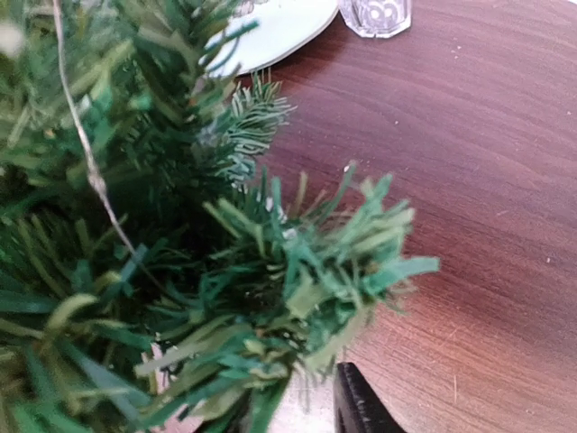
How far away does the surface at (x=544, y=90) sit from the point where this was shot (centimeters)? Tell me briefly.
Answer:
Depth: 17.5 cm.
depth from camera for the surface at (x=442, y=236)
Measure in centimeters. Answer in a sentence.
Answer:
Its depth is about 18.3 cm.
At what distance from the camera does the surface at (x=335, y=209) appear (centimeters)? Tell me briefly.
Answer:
Roughly 21.4 cm from the viewpoint.
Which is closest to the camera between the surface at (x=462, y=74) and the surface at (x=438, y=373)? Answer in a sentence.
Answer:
That's the surface at (x=438, y=373).
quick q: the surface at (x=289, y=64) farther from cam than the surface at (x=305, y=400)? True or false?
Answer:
true
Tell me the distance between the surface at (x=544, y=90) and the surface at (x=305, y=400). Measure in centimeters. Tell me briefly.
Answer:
roughly 30.0 cm
